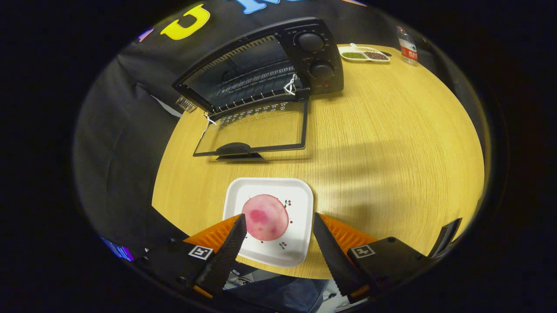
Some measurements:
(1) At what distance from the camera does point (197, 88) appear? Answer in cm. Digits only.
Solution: 24.8
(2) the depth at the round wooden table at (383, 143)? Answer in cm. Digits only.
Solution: 16.2
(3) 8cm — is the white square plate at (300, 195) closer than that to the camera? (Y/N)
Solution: N
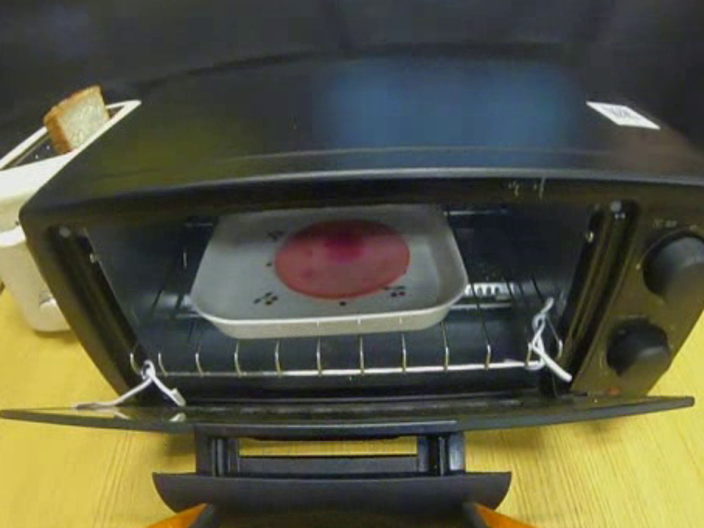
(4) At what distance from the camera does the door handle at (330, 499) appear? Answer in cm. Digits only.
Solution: 13.6
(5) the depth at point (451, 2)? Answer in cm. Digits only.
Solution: 55.6
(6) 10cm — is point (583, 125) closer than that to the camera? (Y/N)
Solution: N
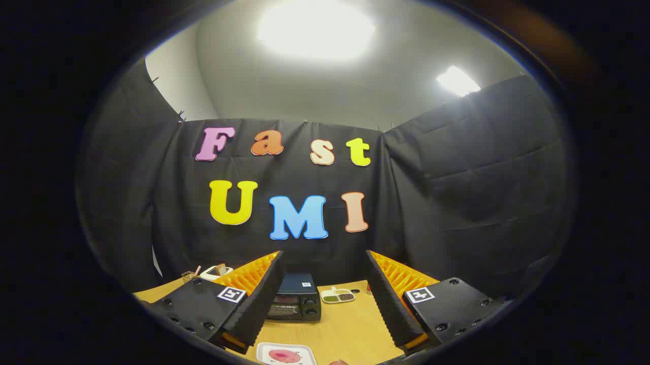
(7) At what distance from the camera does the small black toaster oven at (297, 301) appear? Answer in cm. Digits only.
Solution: 37.5
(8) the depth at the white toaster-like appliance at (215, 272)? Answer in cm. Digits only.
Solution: 46.7
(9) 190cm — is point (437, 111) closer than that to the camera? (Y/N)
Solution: Y
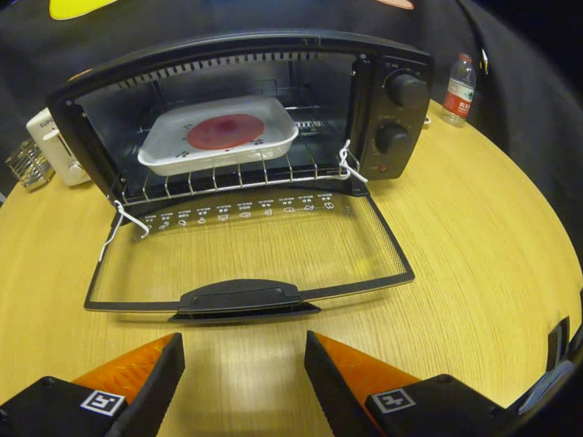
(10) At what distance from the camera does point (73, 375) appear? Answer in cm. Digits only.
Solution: 10.8
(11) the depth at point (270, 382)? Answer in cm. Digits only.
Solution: 14.3
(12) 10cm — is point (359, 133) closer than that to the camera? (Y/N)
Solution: N
